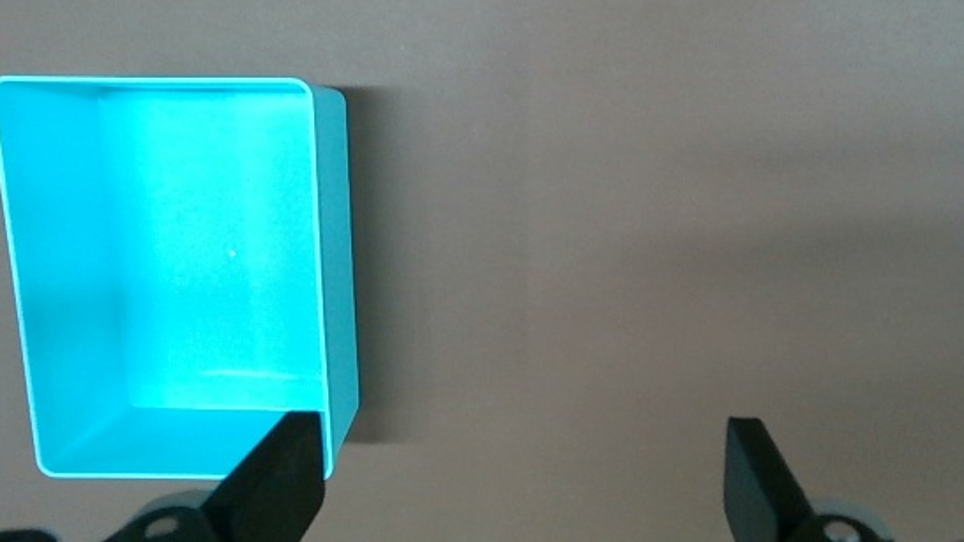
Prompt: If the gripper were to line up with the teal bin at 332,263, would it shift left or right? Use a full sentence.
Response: To bring the tool in line with the teal bin at 332,263, nudge it left.

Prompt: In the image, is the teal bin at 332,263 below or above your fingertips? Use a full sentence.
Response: The teal bin at 332,263 appears above the fingertips in the image.

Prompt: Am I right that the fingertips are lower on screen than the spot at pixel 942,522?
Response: No.

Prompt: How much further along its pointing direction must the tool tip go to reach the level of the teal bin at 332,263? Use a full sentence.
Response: To be level with the teal bin at 332,263, the gripper must still advance 39.4 centimetres.

